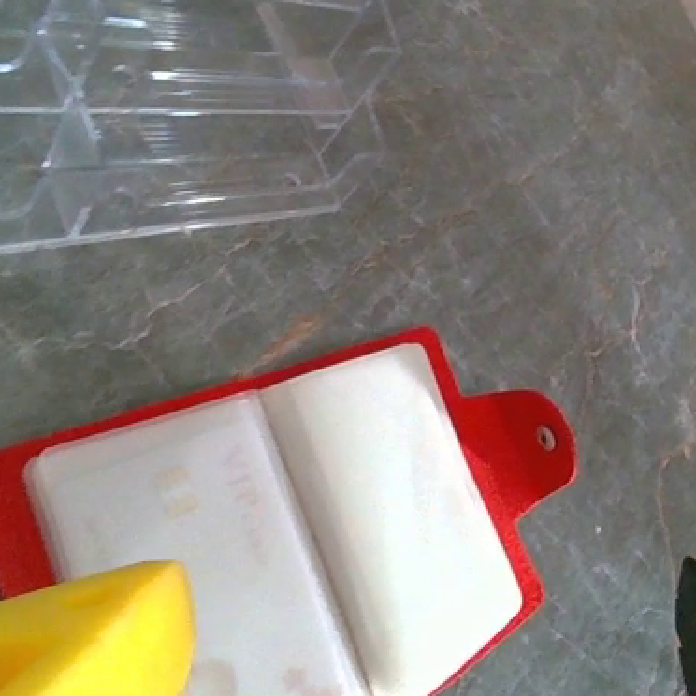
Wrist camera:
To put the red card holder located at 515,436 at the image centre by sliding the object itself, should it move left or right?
left

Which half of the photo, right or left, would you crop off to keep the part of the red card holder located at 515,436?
left

